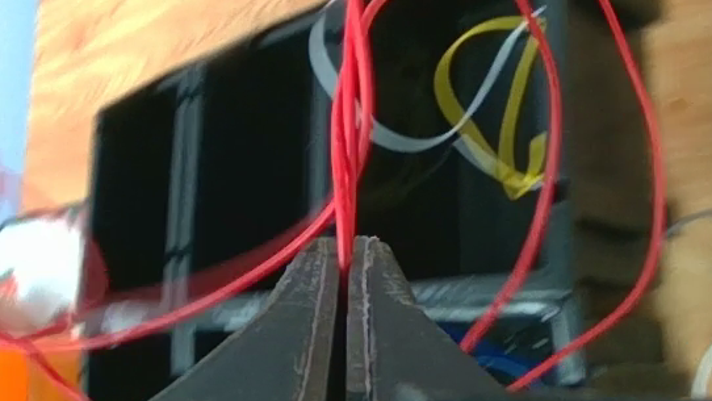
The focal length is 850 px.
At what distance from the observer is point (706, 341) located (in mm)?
327

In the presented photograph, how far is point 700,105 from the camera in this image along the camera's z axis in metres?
0.34

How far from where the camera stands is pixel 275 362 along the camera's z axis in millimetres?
91

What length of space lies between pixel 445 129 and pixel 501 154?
0.03 metres

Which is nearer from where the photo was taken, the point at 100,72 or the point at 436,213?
the point at 436,213

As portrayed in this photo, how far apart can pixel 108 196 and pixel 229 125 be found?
0.12 metres

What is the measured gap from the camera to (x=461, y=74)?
421 mm

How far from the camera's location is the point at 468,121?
0.41 meters

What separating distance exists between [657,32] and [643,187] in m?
0.07

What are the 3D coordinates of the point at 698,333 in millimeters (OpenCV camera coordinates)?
(132, 51, 330)

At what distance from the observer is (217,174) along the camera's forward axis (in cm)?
46.5

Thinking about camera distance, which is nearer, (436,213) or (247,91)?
(436,213)

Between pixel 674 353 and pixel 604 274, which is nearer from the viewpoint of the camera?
pixel 604 274

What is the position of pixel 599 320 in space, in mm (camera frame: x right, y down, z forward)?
(83, 40, 291)

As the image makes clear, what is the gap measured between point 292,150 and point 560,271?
0.26 m

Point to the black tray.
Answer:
(154, 186)

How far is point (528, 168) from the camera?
38.7 cm

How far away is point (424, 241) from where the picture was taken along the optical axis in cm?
39.6
